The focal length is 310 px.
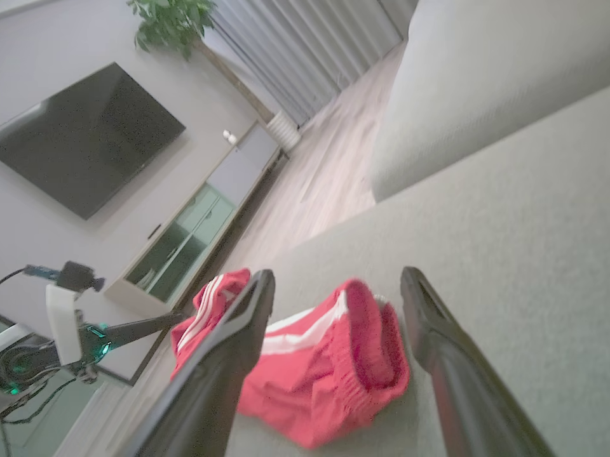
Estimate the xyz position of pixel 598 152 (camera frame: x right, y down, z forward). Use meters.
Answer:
(0.246, -0.065, 0.241)

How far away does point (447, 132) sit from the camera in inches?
21.91

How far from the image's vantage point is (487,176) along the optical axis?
32.9 centimetres

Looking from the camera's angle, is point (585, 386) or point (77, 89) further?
point (77, 89)

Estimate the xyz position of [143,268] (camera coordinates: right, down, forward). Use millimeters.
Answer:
(-1056, 265, 2138)

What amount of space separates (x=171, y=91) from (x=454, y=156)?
3227 millimetres

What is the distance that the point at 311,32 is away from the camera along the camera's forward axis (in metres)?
3.555

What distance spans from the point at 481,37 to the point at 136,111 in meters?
2.781

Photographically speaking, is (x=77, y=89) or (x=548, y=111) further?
(x=77, y=89)

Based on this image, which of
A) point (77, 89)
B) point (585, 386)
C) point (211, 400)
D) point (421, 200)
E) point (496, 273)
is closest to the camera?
point (211, 400)

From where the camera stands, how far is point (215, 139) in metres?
3.330

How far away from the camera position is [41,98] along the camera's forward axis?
7.737 ft

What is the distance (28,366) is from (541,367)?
1.575 ft

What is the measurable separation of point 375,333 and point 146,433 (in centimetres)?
19.4

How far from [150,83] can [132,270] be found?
73.34 inches

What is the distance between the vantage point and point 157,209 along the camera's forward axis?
2.666 m

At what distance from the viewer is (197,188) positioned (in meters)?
2.527

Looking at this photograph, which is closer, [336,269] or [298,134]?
[336,269]

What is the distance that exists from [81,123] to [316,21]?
2483 mm

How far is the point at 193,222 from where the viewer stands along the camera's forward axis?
2401 millimetres

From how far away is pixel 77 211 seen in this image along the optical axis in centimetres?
218.8

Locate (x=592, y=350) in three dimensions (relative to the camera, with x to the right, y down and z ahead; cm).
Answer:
(16.3, 6.8, 15.5)

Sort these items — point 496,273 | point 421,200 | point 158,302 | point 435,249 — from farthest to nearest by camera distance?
point 158,302, point 421,200, point 435,249, point 496,273
